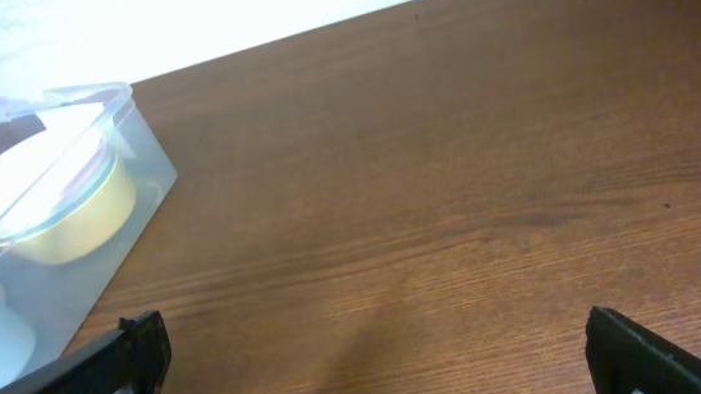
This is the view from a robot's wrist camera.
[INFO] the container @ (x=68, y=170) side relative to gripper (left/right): Left
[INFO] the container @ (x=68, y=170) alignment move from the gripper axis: Left 203 mm, then down 38 mm
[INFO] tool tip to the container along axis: 182 mm
